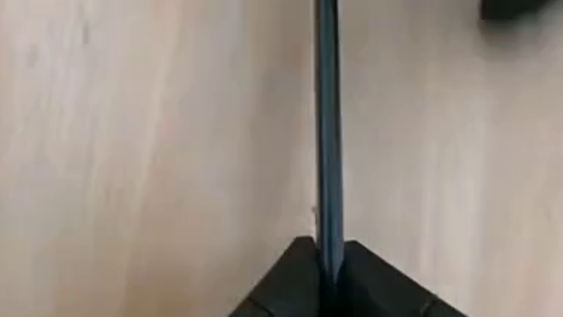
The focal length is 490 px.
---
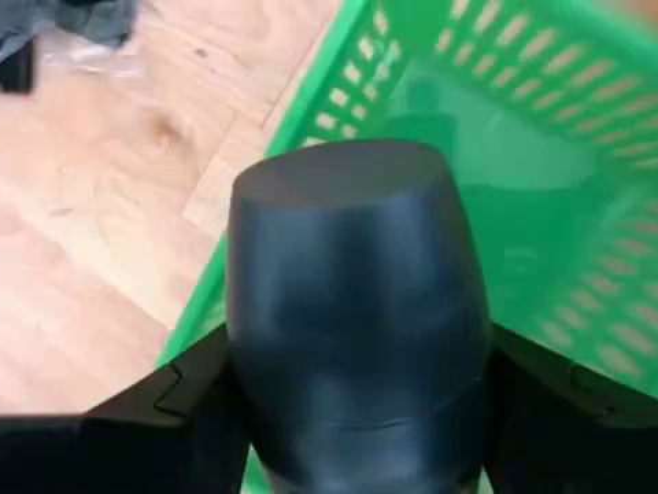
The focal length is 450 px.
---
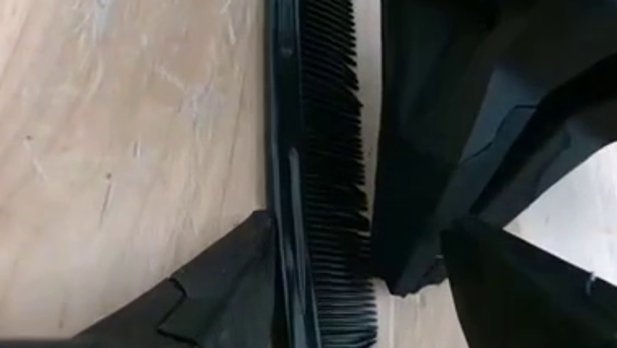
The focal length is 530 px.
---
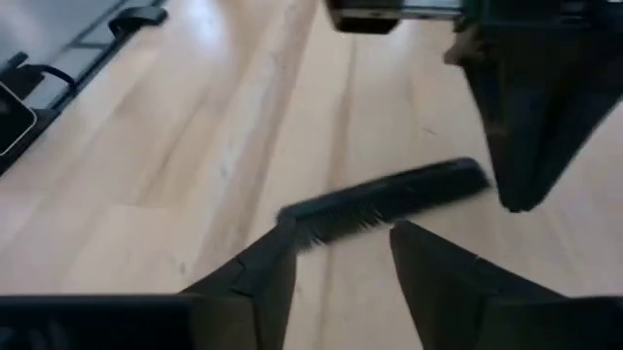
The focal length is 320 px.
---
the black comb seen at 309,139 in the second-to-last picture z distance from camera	12 centimeters.
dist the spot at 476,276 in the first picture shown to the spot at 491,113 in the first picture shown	5 centimeters.
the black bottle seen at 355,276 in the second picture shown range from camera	7 centimeters.
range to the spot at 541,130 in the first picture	15 centimeters.
